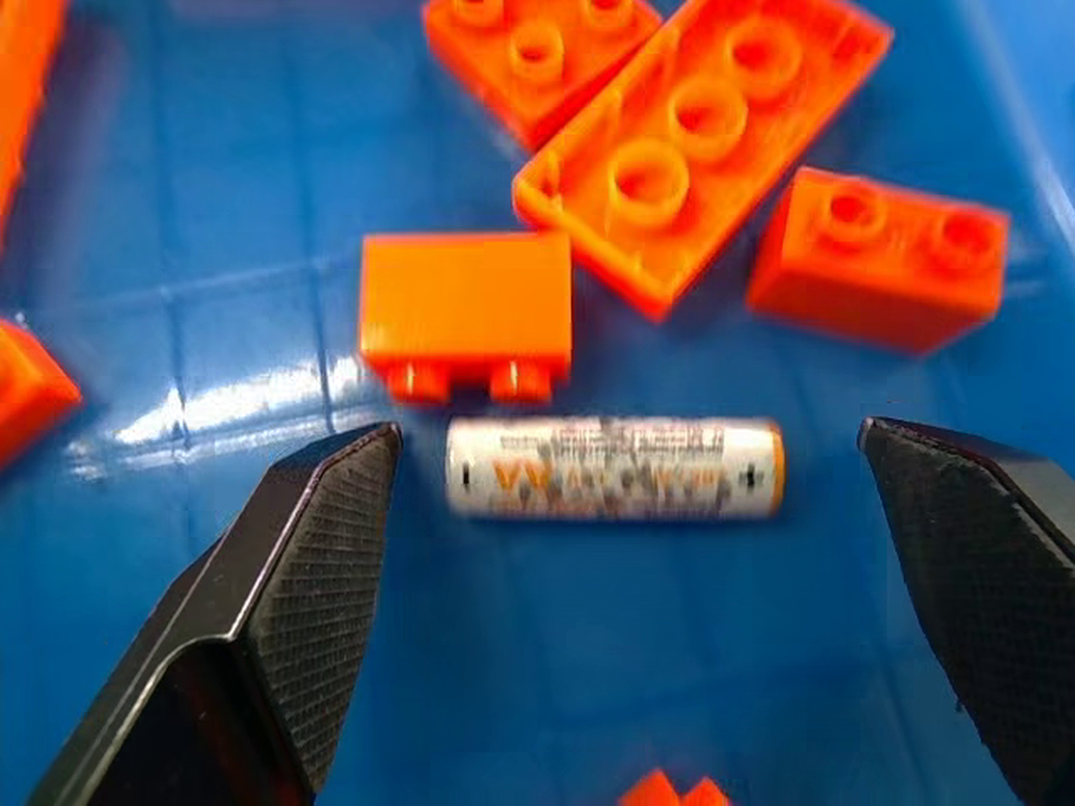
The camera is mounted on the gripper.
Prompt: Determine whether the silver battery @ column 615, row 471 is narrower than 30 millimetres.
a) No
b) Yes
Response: b

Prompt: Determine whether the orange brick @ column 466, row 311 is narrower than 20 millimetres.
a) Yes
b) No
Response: b

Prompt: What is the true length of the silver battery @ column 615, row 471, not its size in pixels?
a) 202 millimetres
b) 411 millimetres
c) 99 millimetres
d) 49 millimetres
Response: d

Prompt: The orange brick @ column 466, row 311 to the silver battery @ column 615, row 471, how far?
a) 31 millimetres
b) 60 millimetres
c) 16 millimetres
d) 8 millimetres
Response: a

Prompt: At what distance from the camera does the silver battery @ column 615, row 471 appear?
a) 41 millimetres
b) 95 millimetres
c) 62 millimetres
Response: b

